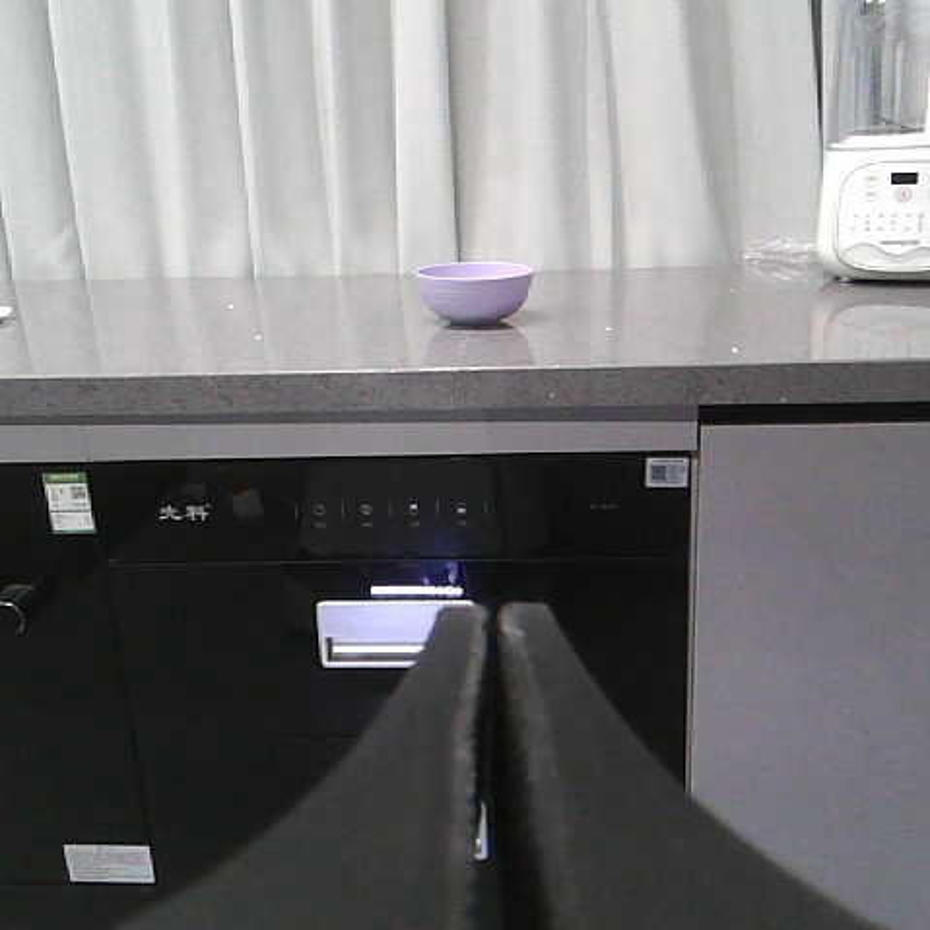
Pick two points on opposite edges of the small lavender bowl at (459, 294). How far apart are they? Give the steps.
Real size ≈ 11.4 cm
Endpoints: (422, 294), (527, 294)
Size in pixels = 527 − 422 = 105 px
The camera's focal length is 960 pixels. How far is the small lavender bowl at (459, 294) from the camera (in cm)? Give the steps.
Depth = focal length × real size / size in pixels = 960 × 11.4 / 105 = 104.2 cm
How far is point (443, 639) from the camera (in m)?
0.105
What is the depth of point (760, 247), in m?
1.464
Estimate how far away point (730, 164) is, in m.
1.440
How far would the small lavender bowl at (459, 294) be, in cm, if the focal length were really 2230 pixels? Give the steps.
Depth = focal length × real size / size in pixels = 2230 × 11.4 / 105 = 242.1 cm
